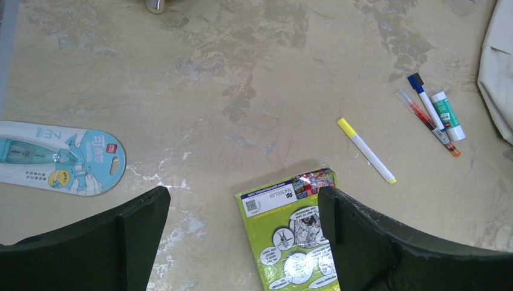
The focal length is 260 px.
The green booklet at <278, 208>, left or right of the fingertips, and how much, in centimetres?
3.1 cm right.
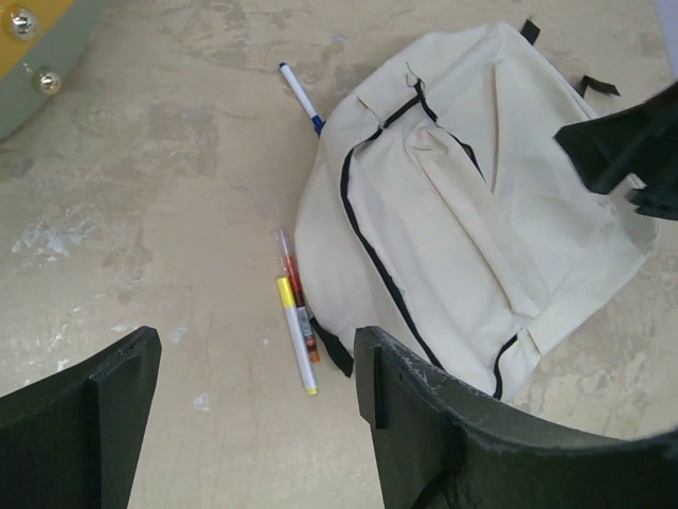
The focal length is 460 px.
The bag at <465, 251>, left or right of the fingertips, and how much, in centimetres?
19.8 cm right.
